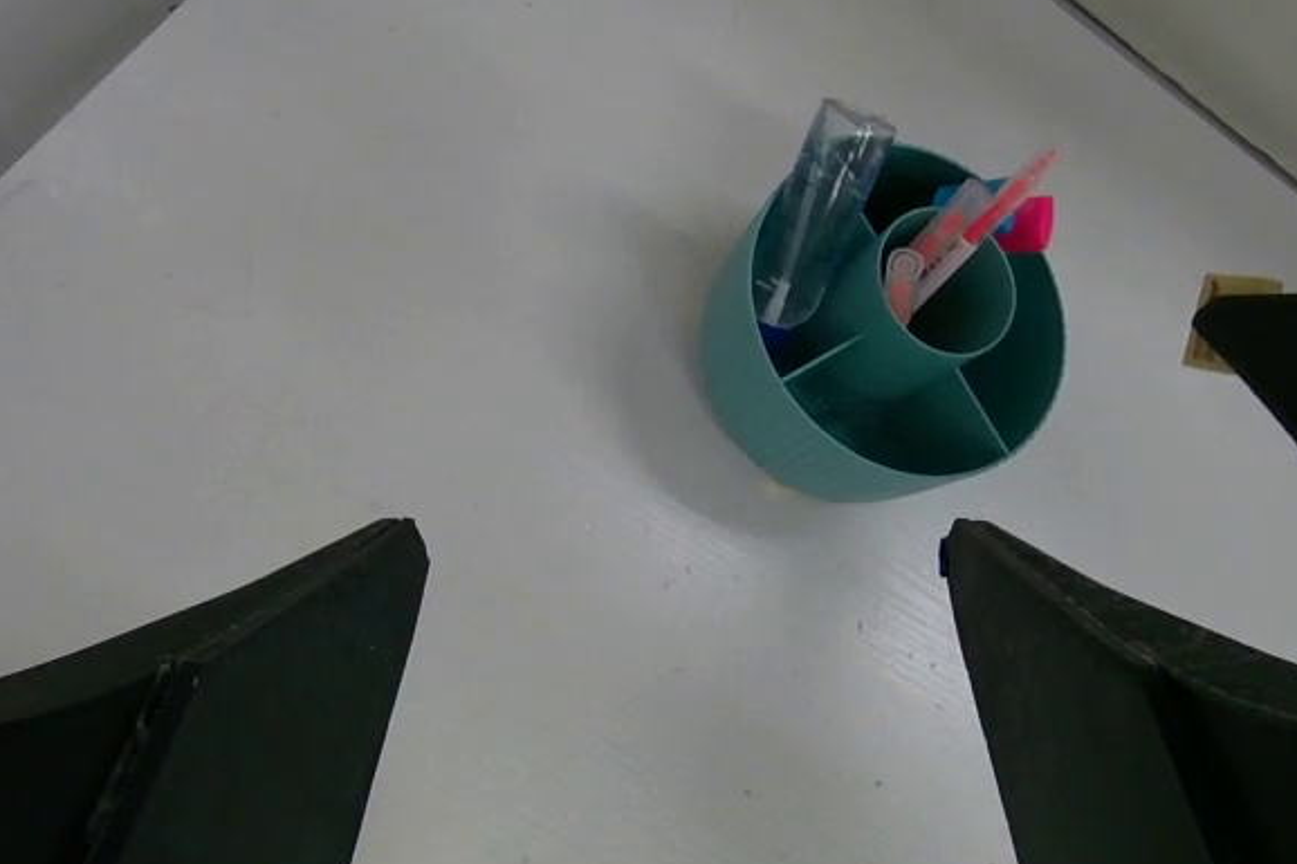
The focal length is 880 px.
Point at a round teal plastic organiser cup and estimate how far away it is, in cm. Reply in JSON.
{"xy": [882, 409], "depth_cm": 39.4}
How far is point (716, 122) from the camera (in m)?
0.46
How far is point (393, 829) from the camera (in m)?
0.35
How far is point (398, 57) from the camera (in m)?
0.42
